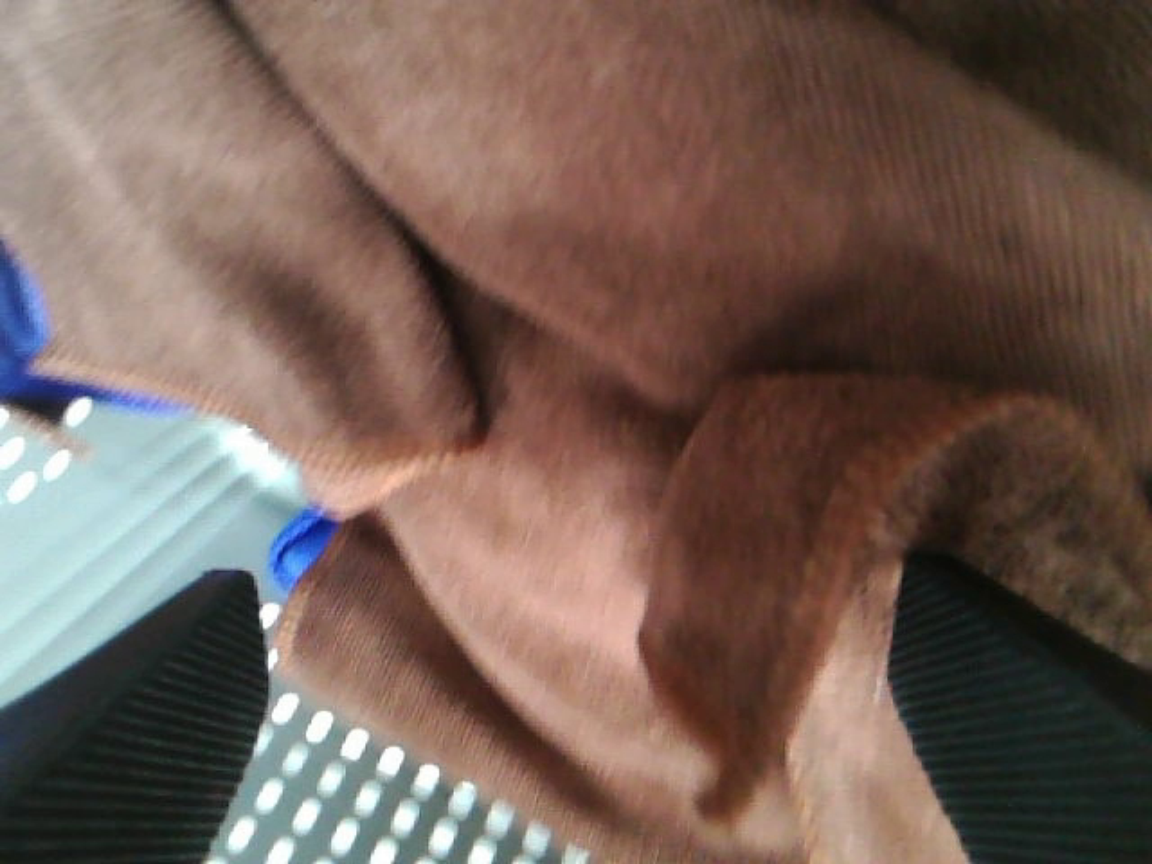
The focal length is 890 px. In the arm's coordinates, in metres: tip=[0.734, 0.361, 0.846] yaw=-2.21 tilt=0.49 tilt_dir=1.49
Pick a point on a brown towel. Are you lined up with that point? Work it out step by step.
Brown towel: pixel (593, 362)
Spot straight below the gripper: (645, 495)
Error right in the image ~ -0.013 m
Error up in the image ~ 0.019 m
Image right, in the arm's axes = (cos(yaw), sin(yaw)) = (cos(-2.21), sin(-2.21)) = (-0.597, -0.803)
Image up, in the arm's axes = (-sin(yaw), cos(yaw)) = (0.803, -0.597)
Move = error right * image right + error up * image up = -0.013 * (-0.597, -0.803) + 0.019 * (0.803, -0.597) = (0.023, -0.001) m
Target = tip + move = (0.734, 0.361) + (0.023, -0.001) = (0.757, 0.360) m
Distance to move = sqrt(0.023**2 + (-0.001)**2) = 0.023 m
Lined up (within 0.02 m)? 0.023 >= 0.02, so no
